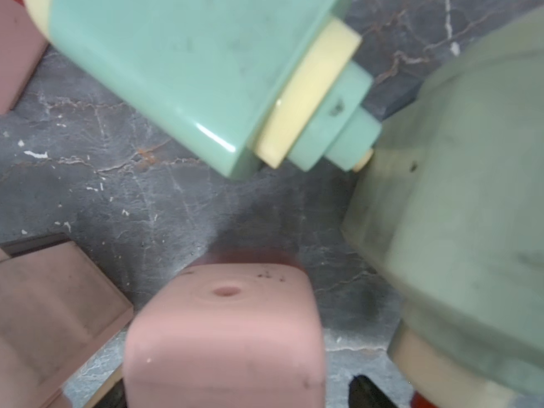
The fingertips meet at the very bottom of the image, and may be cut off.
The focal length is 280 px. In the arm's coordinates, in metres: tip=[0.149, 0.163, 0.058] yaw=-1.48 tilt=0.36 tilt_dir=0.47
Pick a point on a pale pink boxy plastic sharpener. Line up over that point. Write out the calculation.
Pale pink boxy plastic sharpener: pixel (223, 362)
Going straight down, the gripper lands at: (245, 390)
Error right in the image ≈ -0.002 m
Error up in the image ≈ 0.026 m
Image right, in the arm's axes = (cos(yaw), sin(yaw)) = (cos(-1.48), sin(-1.48)) = (0.091, -0.996)
Image up, in the arm's axes = (-sin(yaw), cos(yaw)) = (0.996, 0.091)
Move = error right × image right + error up × image up = -0.002 × (0.091, -0.996) + 0.026 × (0.996, 0.091) = (0.026, 0.004) m
Goal = tip + move = (0.149, 0.163) + (0.026, 0.004) = (0.175, 0.167) m
Distance to move = √(0.026² + 0.004²) = 0.026 m
Lined up already (within 0.02 m)? 0.026 ≥ 0.02, so no
